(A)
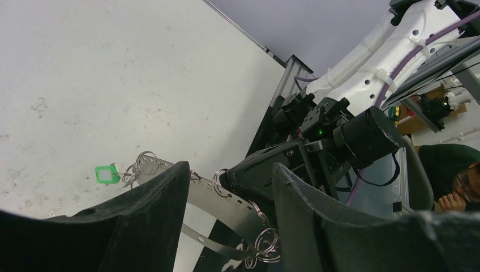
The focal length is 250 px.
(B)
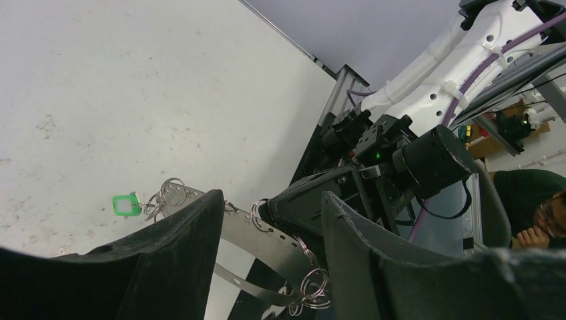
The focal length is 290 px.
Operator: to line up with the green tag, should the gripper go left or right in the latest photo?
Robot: left
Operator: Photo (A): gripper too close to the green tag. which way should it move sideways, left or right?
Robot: right
